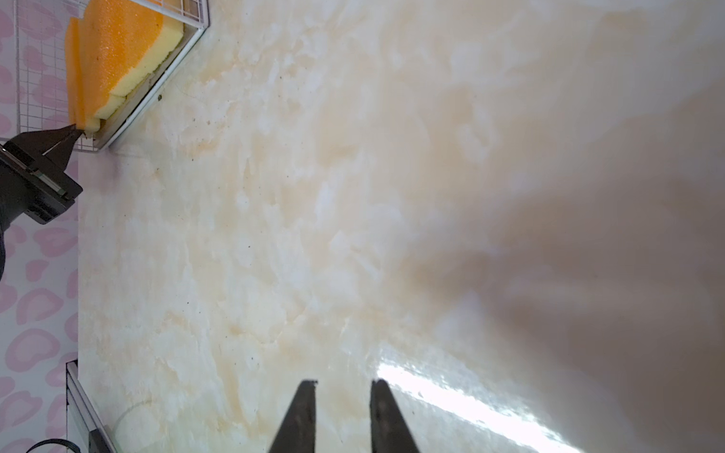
How far is pixel [506, 333] from where the picture was taken?
A: 7.0 cm B: 11.6 cm
Answer: B: 11.6 cm
How far does pixel [574, 370] lie from the point of view of this shot?
A: 17.7 cm B: 10.5 cm
Answer: B: 10.5 cm
Please report the distance between the lens and pixel [305, 259].
A: 29.3 cm B: 17.6 cm
Answer: B: 17.6 cm
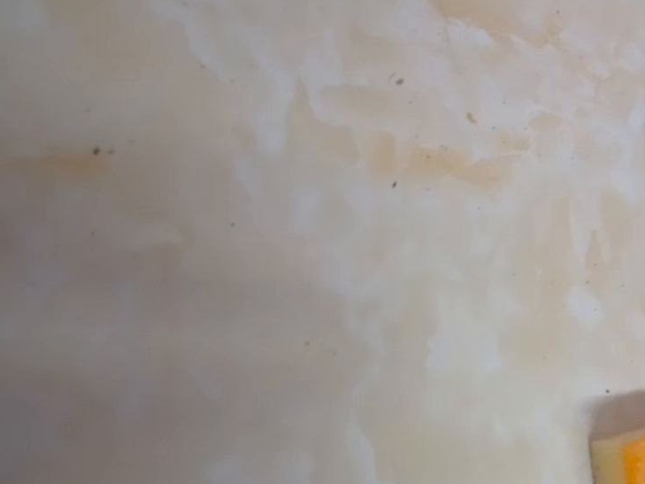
How far is pixel [373, 58] from where the picture was taken?
A: 2.5 cm B: 9.5 cm C: 18.5 cm D: 4.9 cm
Answer: C: 18.5 cm
How far does pixel [355, 67] lie from the point of view of this shot?
A: 46.0 cm B: 18.3 cm C: 73.0 cm D: 29.0 cm
Answer: B: 18.3 cm
Please report the distance between the lens and pixel [465, 161].
A: 7.9 cm B: 29.3 cm C: 12.2 cm D: 18.9 cm
Answer: D: 18.9 cm
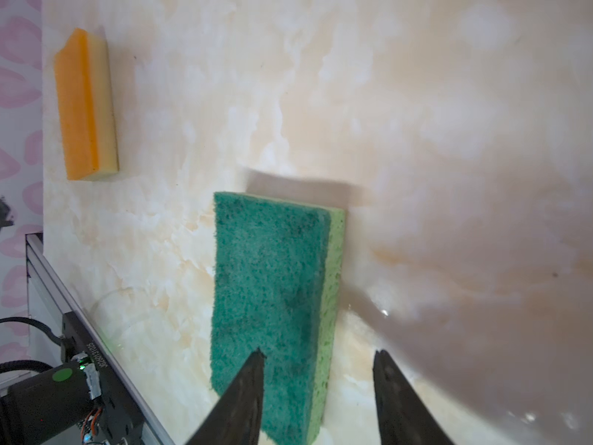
How far is pixel [25, 136] from where the picture was taken?
A: 20.7 cm B: 44.1 cm
Answer: B: 44.1 cm
How far does pixel [52, 371] lie from the point of view of this shot?
A: 78.5 cm B: 128.6 cm C: 47.9 cm D: 29.2 cm
Answer: D: 29.2 cm
Please report the distance between the lens and pixel [121, 327].
A: 62.2 cm B: 28.0 cm C: 41.8 cm
Answer: B: 28.0 cm
